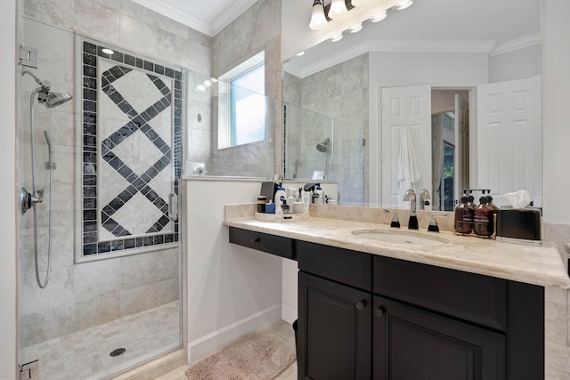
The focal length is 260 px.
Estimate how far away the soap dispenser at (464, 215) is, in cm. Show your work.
Edge pixels: (464, 191), (462, 234)
Real size: about 19.3 cm
Size in pixels = sqrt((464 - 462)^2 + (234 - 191)^2) = 43 px
Distance from the camera = focal length * real size / size in pixels = 260 * 19.3 / 43 = 116.7 cm
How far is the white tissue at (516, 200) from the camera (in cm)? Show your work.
Edge pixels: (504, 197), (530, 197)
Real size: about 10.3 cm
Size in pixels = 530 - 504 = 26 px
Distance from the camera = focal length * real size / size in pixels = 260 * 10.3 / 26 = 103.0 cm
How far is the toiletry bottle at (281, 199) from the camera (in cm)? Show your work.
Edge pixels: (280, 182), (279, 213)
Real size: about 21.1 cm
Size in pixels = sqrt((280 - 279)^2 + (213 - 182)^2) = 31 px
Distance from the camera = focal length * real size / size in pixels = 260 * 21.1 / 31 = 177.0 cm
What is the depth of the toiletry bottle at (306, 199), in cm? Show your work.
Edge pixels: (303, 188), (303, 213)
Real size: about 17.8 cm
Size in pixels = 213 - 188 = 25 px
Distance from the camera = focal length * real size / size in pixels = 260 * 17.8 / 25 = 185.1 cm
